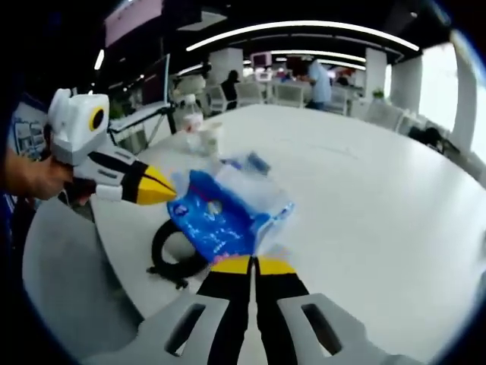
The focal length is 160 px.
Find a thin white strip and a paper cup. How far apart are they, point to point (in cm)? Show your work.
Thin white strip: at (289, 51), depth ≈ 385.8 cm
Paper cup: at (211, 131), depth ≈ 39.3 cm
Gap across the image ≈ 453.8 cm
Depth gap = 385.8 − 39.3 = 346.5 cm
Distance = √(gap across the image² + depth gap²) = √(453.8² + 346.5²) = 571.0 cm
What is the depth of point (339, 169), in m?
0.35
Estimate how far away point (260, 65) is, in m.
2.78
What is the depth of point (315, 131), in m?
0.57
